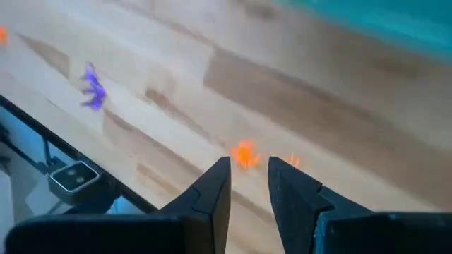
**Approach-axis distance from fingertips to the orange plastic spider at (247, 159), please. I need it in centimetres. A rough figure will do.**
11 cm

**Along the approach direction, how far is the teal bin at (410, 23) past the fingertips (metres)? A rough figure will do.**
0.07 m

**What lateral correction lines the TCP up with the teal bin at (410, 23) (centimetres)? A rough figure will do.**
Right: 11 cm

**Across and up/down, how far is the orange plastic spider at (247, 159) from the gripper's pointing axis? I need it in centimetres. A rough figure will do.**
Right: 1 cm, down: 6 cm

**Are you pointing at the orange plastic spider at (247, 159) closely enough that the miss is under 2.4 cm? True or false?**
False

